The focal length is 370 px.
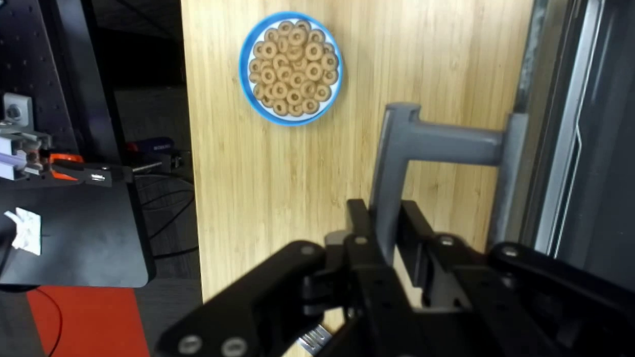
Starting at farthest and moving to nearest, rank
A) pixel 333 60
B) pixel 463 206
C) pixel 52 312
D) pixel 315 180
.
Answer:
pixel 52 312 > pixel 315 180 > pixel 463 206 > pixel 333 60

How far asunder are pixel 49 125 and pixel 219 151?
7.64 inches

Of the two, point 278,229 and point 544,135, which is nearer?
point 544,135

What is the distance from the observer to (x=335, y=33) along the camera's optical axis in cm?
35.6

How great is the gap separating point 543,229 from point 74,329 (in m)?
1.83

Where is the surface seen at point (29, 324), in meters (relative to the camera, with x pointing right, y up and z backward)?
(-1.249, -0.633, -1.625)

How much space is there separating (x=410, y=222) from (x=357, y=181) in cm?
23.6

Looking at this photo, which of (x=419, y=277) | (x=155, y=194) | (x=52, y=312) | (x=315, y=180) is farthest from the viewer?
(x=52, y=312)

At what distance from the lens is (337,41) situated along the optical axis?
1.172ft

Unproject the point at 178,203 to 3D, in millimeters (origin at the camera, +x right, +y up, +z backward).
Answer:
(-455, -82, -1223)

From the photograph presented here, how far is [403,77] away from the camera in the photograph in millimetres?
348

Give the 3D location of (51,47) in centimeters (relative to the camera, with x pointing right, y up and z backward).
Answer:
(-28.1, 13.9, -39.7)

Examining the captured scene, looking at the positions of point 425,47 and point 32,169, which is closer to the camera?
point 425,47

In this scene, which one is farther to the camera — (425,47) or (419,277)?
(425,47)

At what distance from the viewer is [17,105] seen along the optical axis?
41.9cm

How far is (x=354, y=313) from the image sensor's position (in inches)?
3.95

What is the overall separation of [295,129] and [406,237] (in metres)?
0.25

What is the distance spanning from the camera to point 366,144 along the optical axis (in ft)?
1.23

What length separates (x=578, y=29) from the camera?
0.802 feet

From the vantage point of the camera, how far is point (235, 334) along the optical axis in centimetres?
8.6

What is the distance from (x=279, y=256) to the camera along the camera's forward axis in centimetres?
11.7

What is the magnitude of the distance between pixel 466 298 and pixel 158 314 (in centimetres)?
155.2

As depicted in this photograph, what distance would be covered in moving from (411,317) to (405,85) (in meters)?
0.30
